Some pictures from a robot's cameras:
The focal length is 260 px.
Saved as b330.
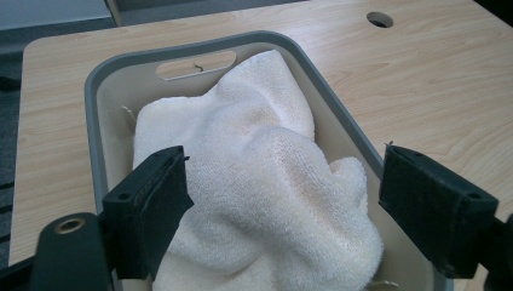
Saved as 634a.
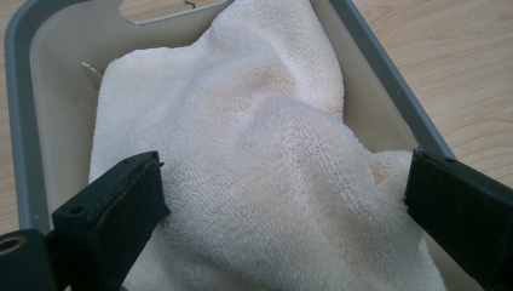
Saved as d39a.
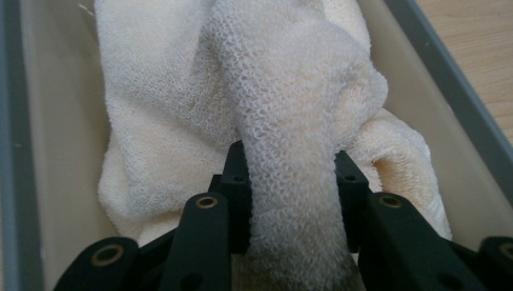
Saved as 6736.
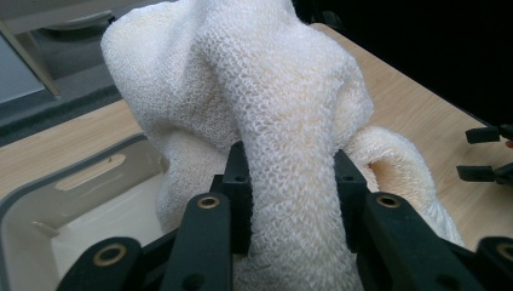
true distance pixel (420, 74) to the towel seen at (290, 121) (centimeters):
99.5
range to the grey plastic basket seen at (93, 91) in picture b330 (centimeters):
20.8
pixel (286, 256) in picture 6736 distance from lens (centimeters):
7.3
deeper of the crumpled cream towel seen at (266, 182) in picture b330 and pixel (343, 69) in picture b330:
pixel (343, 69) in picture b330
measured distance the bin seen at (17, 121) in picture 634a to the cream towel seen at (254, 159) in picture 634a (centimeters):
11.4
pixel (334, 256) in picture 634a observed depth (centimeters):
9.1
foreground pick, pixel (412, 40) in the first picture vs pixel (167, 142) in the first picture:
pixel (167, 142) in the first picture
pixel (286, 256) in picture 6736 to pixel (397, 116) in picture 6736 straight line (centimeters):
50.0
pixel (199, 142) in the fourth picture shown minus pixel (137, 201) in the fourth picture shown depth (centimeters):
-24.2
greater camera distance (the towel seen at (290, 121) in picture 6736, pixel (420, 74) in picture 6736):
pixel (420, 74) in picture 6736
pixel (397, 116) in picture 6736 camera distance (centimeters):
49.2
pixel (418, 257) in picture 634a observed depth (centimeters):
8.2
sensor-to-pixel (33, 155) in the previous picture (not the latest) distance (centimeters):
10.1
